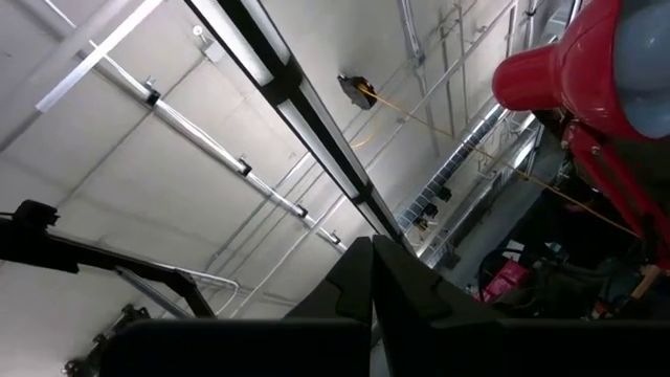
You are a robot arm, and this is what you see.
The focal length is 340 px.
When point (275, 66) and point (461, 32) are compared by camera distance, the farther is point (461, 32).
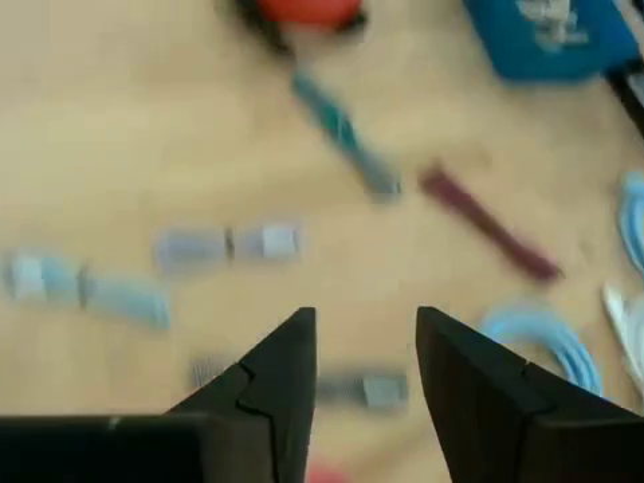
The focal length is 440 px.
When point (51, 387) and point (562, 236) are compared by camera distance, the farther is point (562, 236).
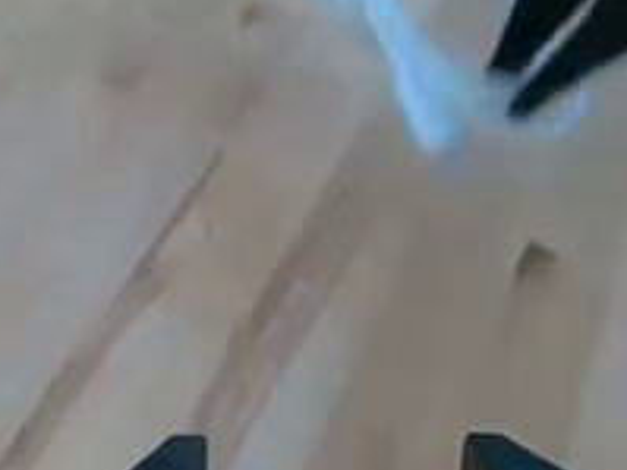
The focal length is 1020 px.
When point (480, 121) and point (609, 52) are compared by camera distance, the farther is point (480, 121).
